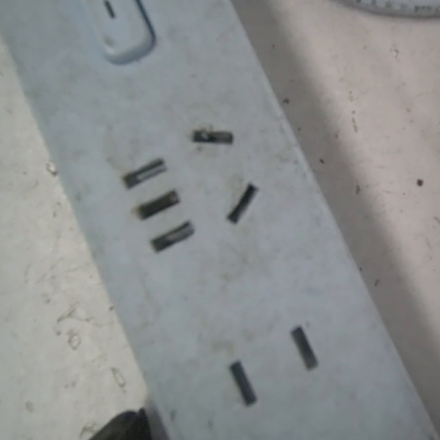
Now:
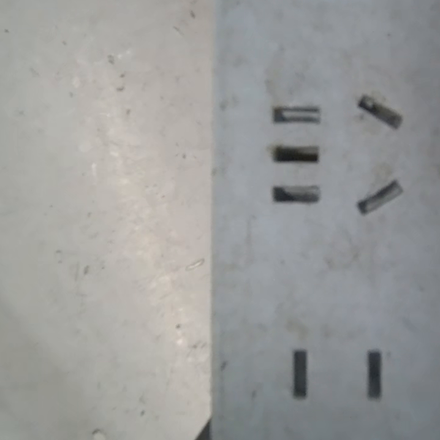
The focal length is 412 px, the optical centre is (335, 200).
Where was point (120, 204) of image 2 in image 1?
out of view
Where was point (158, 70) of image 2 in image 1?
out of view
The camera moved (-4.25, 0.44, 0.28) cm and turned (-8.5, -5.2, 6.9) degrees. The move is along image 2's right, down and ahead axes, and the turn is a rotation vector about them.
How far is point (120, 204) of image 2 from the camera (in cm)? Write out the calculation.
Same point in image 1: out of view, so can't triangulate
Depth ≈ 10.8 cm
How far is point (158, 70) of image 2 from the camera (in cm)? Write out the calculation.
Same point in image 1: out of view, so can't triangulate
Depth ≈ 10.8 cm
